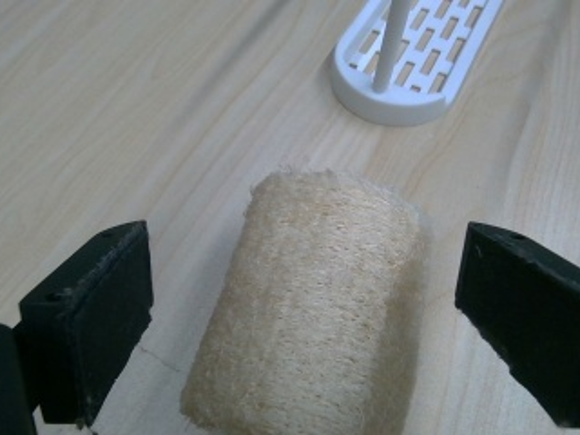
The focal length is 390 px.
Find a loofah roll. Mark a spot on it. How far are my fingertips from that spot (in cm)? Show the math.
Where the fingertips would meet: pixel (305, 240), depth: about 11.2 cm
Loofah roll: pixel (303, 368), depth: about 9.2 cm
Ahead = object depth - fingertip depth = 9.2 - 11.2 = -2.0 cm
Right of the fingertips: about -0.2 cm
Down from the fingertips: about 2.9 cm
Total distance = sqrt(ahead^2 + right^2 + down^2) = sqrt((-2.0)^2 + (-0.2)^2 + 2.9^2) = 3.5 cm
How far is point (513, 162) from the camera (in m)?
0.185
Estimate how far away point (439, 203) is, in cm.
17.7
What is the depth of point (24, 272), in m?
0.173
